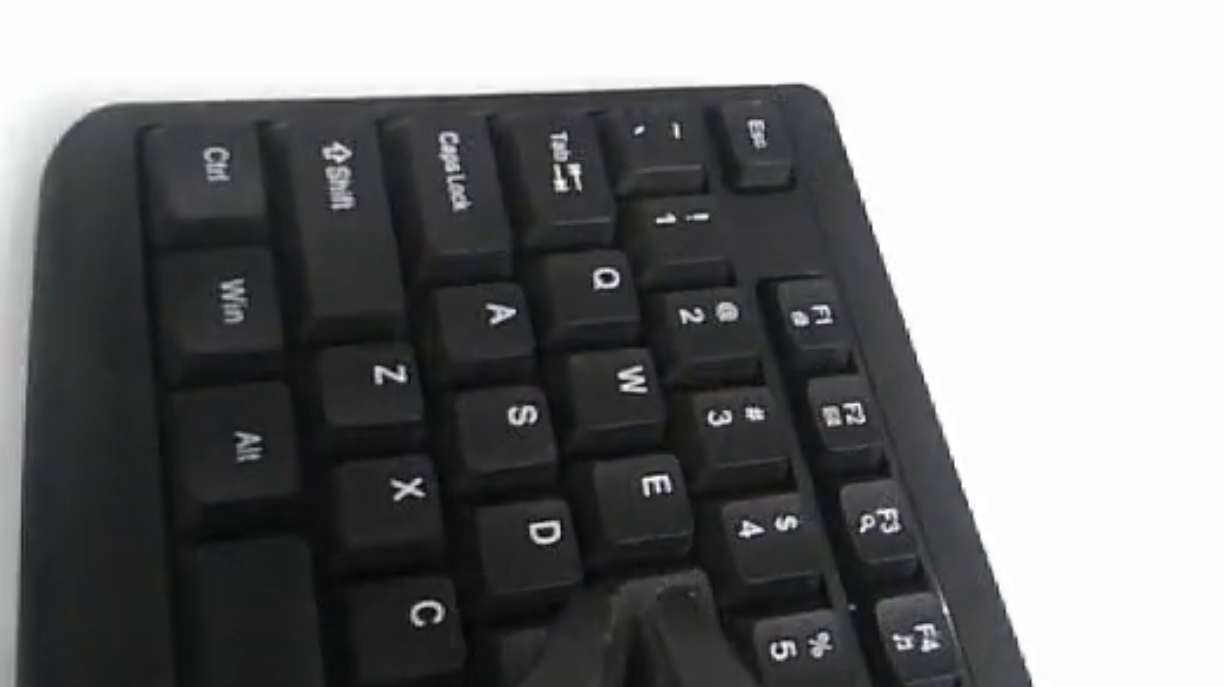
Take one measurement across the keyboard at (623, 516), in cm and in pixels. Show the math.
Actual size ≈ 14.1 cm
Edge pixels: (21, 570), (957, 487)
Size in pixels = √((957 - 21)² + (570 - 487)²) = 940 px
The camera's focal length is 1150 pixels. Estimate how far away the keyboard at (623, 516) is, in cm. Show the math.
Depth = focal length × actual size / size in pixels = 1150 × 14.1 / 940 = 17.2 cm
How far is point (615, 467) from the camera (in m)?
0.18
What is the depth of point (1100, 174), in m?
0.26
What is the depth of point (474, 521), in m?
0.17
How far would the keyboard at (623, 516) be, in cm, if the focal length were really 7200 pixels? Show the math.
Depth = focal length × actual size / size in pixels = 7200 × 14.1 / 940 = 108.0 cm
